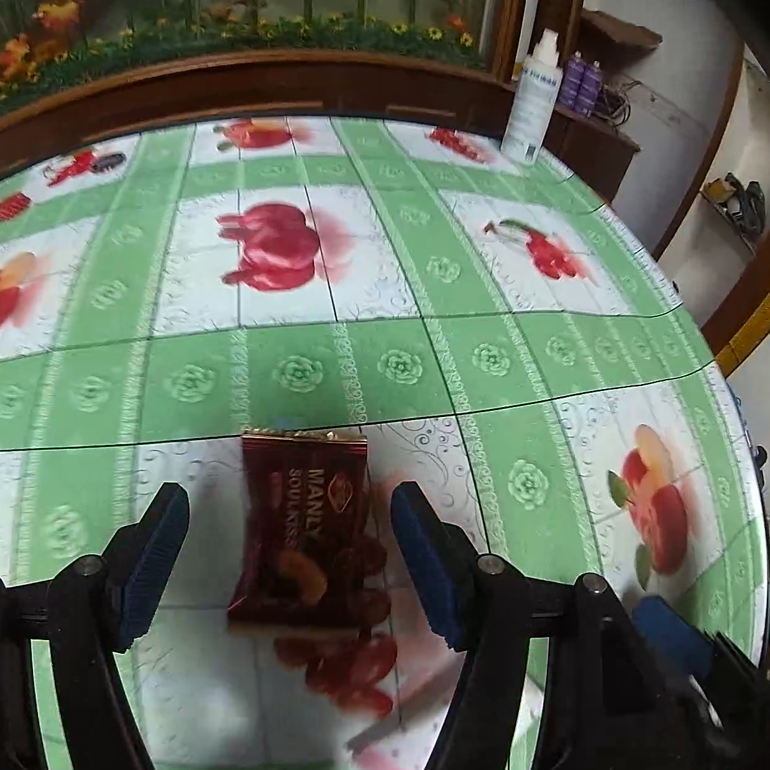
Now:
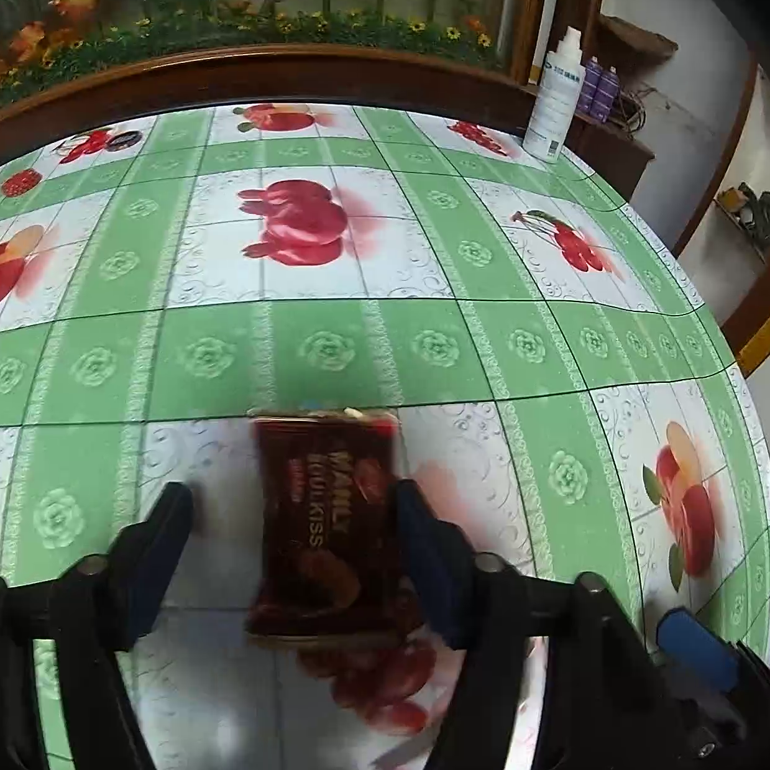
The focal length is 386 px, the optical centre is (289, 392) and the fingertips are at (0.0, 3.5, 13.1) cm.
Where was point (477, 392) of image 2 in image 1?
[438, 407]
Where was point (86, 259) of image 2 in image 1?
[77, 288]
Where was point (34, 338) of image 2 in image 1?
[33, 366]
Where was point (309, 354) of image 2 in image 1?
[281, 378]
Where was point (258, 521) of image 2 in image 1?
[239, 528]
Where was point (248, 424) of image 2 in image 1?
[228, 444]
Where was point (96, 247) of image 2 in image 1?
[86, 275]
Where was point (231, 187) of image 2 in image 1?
[211, 212]
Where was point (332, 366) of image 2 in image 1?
[302, 389]
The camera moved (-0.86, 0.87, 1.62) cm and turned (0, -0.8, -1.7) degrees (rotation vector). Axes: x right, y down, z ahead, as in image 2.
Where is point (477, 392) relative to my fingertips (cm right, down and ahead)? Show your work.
Same point in image 1: (438, 407)
Lens distortion: too large to triangulate
Estimated depth ≈ 14.3 cm
Right of the camera ≈ 7.6 cm
Down from the camera ≈ 0.0 cm
From the fingertips = (right, down, depth) - fingertips = (7.6, 0.0, 14.3) - (0.0, 3.5, 13.1) = (7.6, -3.5, 1.2) cm
Between the fingers? no
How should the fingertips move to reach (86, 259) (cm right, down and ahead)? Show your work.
Same point in image 1: (77, 288)
Lens distortion: too large to triangulate
Estimated depth ≈ 18.6 cm
Right of the camera ≈ -11.4 cm
Down from the camera ≈ -7.5 cm
From the fingertips = (right, down, depth) - fingertips = (-11.4, -7.5, 18.6) - (0.0, 3.5, 13.1) = (-11.4, -11.0, 5.5) cm
Between the fingers? no
